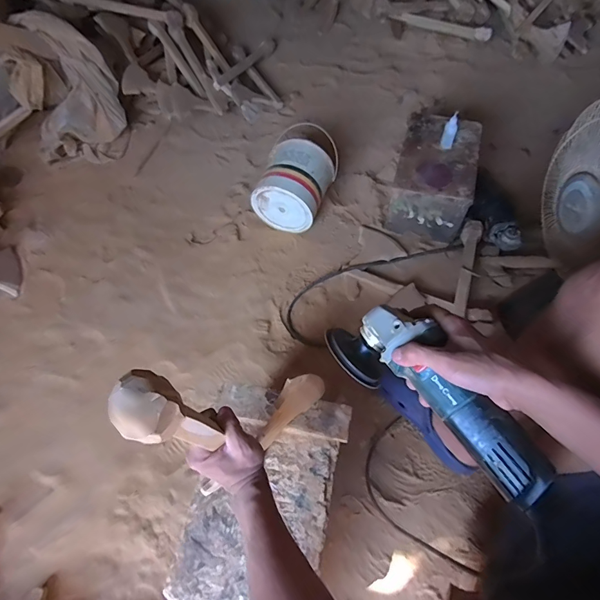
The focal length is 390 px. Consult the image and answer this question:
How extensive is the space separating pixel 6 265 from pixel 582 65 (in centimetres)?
197.3

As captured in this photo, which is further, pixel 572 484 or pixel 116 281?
pixel 116 281

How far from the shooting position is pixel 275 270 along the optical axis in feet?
3.42

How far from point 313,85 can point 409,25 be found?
16.96 inches

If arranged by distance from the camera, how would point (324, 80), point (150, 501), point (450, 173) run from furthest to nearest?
point (324, 80)
point (450, 173)
point (150, 501)

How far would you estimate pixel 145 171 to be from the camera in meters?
1.24

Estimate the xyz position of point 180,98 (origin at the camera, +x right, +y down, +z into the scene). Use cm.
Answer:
(-39.2, -66.2, 126.5)

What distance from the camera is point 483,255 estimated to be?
1.03 m

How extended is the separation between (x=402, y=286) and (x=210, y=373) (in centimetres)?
51.2

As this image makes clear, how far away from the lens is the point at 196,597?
0.54 metres

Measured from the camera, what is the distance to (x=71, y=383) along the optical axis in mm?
887

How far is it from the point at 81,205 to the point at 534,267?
4.236 ft

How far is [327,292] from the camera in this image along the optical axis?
100.4 cm

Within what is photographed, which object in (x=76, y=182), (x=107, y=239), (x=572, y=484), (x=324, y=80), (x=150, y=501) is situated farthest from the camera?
(x=324, y=80)

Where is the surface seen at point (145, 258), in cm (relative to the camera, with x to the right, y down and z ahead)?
(-42.5, -11.5, 106.5)

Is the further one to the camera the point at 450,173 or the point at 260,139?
the point at 260,139

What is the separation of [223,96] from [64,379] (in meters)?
1.00

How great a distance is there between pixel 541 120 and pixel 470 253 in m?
0.72

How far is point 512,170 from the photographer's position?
1223 mm

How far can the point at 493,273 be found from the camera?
1.01 m

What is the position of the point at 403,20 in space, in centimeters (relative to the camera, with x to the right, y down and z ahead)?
(38.3, -102.8, 142.2)

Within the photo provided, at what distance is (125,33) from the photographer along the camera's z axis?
127.5 centimetres

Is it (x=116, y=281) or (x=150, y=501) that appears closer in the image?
(x=150, y=501)
